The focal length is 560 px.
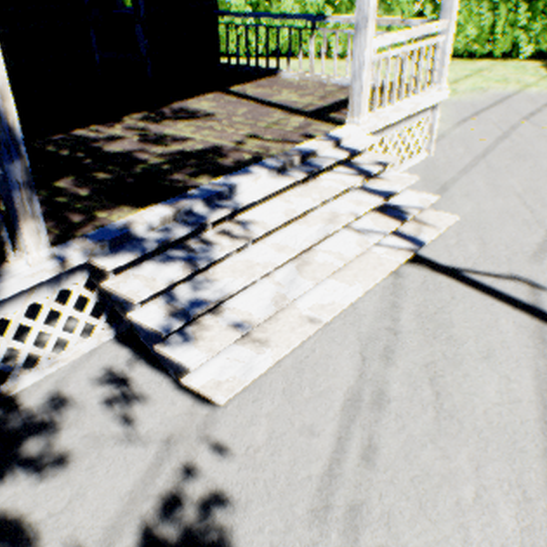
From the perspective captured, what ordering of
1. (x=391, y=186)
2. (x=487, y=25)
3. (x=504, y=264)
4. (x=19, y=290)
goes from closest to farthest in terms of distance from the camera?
(x=19, y=290)
(x=504, y=264)
(x=391, y=186)
(x=487, y=25)

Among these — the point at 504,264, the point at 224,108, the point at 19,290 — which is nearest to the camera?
the point at 19,290

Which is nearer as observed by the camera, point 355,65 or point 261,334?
point 261,334

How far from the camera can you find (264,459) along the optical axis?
3.98 metres

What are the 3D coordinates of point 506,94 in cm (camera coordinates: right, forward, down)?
(552, 1419, -418)

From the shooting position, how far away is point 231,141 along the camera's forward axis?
7608 millimetres

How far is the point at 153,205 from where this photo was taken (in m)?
5.67

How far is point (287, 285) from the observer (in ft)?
17.9

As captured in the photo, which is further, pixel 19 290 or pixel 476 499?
pixel 19 290

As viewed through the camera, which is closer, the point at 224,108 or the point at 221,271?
the point at 221,271

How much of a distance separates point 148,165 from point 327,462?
170 inches

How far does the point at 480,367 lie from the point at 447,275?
1672 millimetres

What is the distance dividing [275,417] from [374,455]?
0.83 meters

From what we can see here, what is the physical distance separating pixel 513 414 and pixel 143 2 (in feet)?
30.9

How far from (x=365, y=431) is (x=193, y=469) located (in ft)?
4.44

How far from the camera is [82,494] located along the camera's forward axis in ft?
12.1

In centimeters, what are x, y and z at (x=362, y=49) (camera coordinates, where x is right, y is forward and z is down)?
(109, 743, -277)

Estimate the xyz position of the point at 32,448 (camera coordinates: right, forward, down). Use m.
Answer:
(-1.86, 4.05, 1.35)

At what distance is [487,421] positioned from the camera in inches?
172

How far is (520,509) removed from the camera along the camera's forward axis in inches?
143

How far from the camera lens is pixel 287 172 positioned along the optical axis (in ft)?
21.4

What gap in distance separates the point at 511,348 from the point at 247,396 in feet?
8.20

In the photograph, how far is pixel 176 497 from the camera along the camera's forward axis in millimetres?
3669
